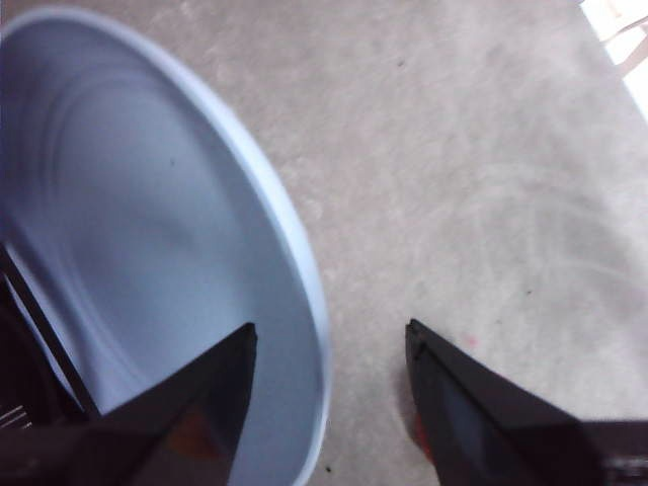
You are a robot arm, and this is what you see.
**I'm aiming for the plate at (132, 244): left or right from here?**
I'd say left.

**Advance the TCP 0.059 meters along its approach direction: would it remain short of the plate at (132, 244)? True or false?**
True.

